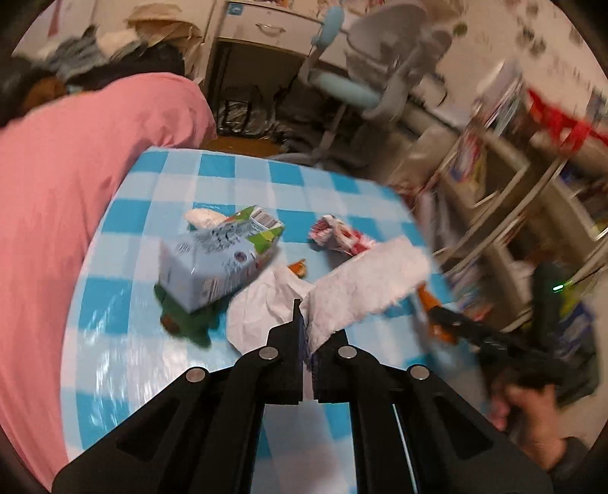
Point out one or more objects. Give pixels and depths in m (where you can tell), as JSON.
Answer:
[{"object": "crumpled white paper towel", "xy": [364, 282]}, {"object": "glossy blue-and-white checked tablecloth", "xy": [243, 182], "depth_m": 0.316}]

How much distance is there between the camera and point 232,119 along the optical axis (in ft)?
3.70

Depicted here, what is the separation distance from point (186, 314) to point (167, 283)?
29 millimetres

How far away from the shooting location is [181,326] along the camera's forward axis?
159mm

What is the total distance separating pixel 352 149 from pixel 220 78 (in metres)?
0.91

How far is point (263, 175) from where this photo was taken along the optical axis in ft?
1.12

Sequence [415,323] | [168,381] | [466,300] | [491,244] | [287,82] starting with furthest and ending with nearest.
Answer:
[287,82] > [466,300] > [491,244] > [415,323] > [168,381]

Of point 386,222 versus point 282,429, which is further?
point 386,222

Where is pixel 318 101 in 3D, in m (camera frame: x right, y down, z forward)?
(0.103, -0.960, 1.329)

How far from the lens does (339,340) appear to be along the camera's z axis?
0.288ft

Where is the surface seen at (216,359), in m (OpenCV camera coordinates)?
(-0.072, 0.093, 0.170)

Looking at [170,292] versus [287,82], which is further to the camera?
[287,82]

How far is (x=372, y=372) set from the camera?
6.5 centimetres

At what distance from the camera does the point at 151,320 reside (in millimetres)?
166

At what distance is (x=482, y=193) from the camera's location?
2.193 feet

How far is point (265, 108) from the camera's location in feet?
3.93

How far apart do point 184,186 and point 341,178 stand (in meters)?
0.27

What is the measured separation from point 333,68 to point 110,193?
3.310 feet
